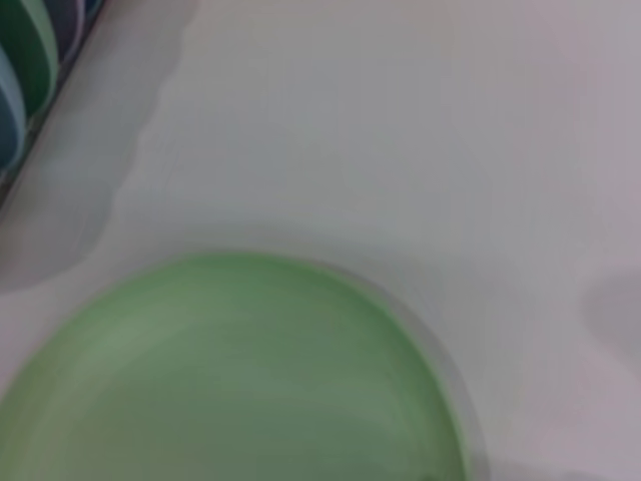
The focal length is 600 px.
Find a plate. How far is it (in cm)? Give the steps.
Pixel: (232, 366)
Edges: (27, 367), (428, 367)
Size in pixels = 428 − 27 = 401 px
Real size ≈ 17.6 cm
Depth = focal length × real size ÷ size in pixels = 600 × 17.6 ÷ 401 = 26.3 cm
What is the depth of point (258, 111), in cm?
32.5
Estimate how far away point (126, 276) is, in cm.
29.6
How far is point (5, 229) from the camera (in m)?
0.323
